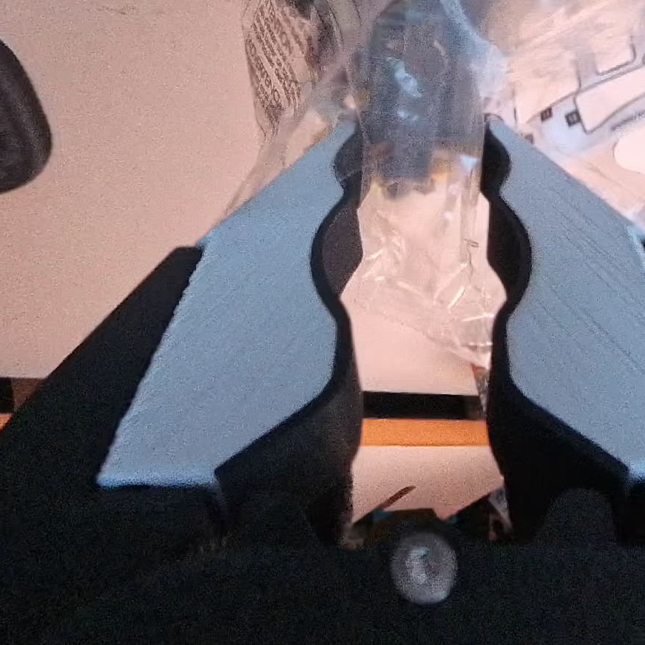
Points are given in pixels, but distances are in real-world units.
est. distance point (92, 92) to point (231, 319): 30.6 cm.
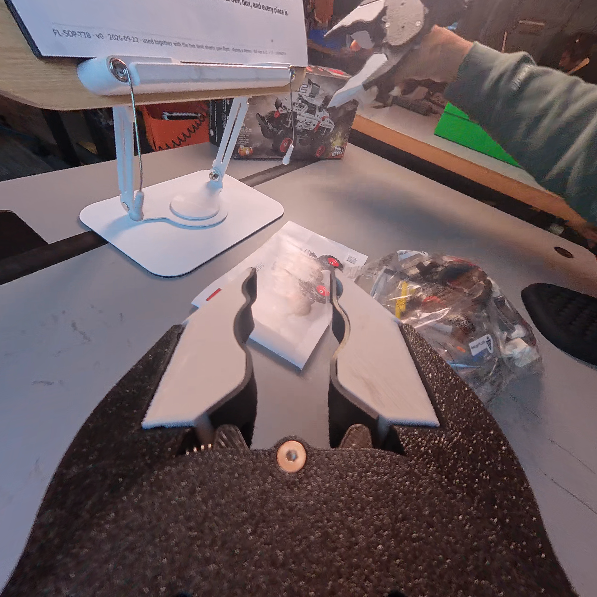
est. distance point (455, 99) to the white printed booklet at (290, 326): 41.9 cm.
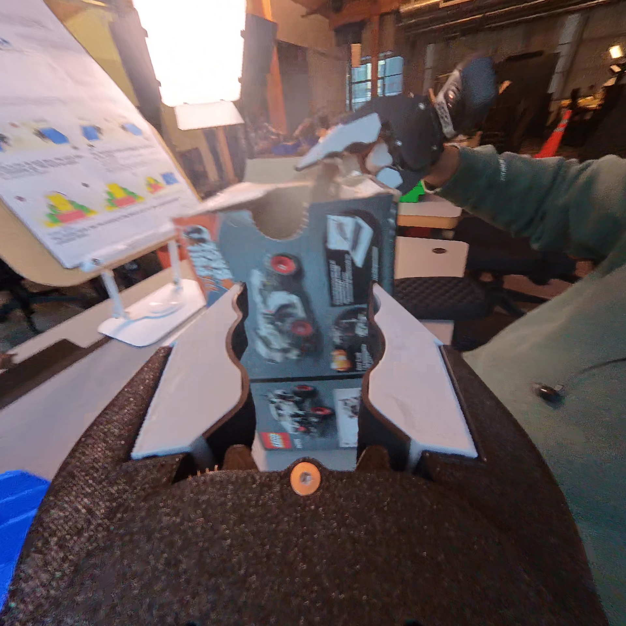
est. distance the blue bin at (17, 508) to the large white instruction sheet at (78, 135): 51.6 cm.
